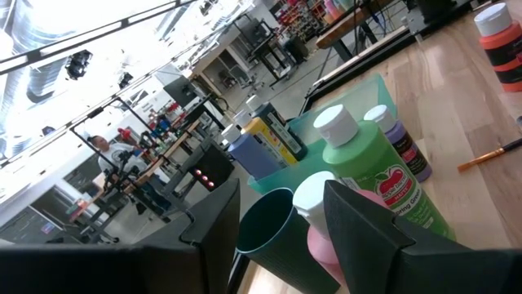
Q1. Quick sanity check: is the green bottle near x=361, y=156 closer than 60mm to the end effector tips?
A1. Nope.

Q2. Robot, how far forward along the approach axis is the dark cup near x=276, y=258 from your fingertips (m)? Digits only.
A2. 0.094

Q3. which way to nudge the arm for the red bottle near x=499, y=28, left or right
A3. right

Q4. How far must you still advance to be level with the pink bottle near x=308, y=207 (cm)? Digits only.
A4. 1.2

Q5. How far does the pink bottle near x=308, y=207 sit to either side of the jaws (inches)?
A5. right 0.5

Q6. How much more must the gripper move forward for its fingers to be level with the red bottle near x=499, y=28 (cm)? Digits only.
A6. 21.2

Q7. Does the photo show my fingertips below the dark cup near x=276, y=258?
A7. Nope.

